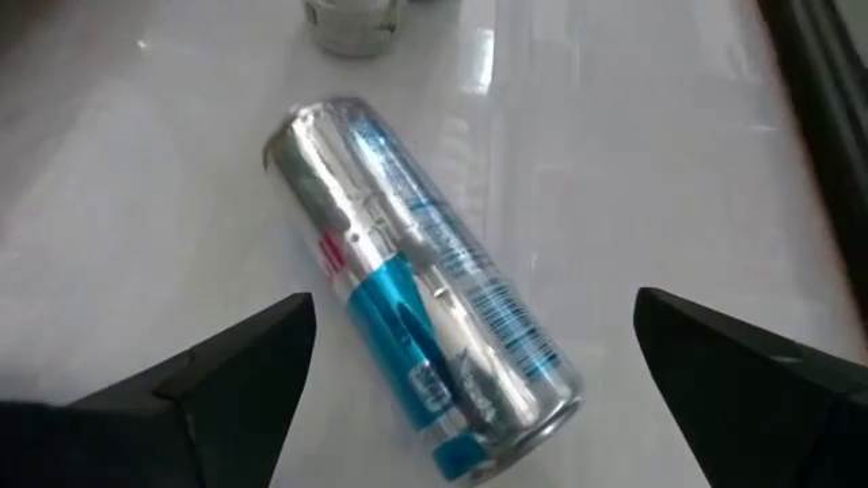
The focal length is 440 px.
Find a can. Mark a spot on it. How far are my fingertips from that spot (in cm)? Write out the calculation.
Where the fingertips would meet: at (474, 319), depth ≈ 10.9 cm
Can: at (483, 378), depth ≈ 12.8 cm
Ahead = object depth - fingertip depth = 12.8 - 10.9 = 1.9 cm
Right of the fingertips ≈ 0.5 cm
Down from the fingertips ≈ 2.1 cm
Distance = √(ahead² + right² + down²) = √(1.9² + 0.5² + 2.1²) = 2.9 cm
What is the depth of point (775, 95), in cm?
27.0
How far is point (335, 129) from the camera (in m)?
0.163
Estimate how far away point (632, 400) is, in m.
0.180
